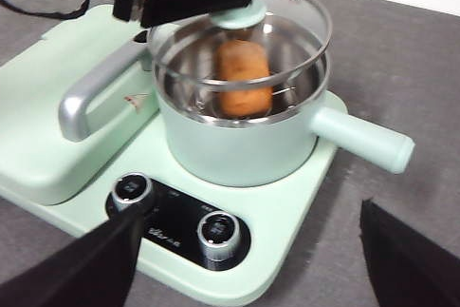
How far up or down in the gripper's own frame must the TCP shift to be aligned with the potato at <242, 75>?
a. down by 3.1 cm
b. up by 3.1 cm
a.
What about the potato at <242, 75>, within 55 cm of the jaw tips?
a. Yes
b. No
a.
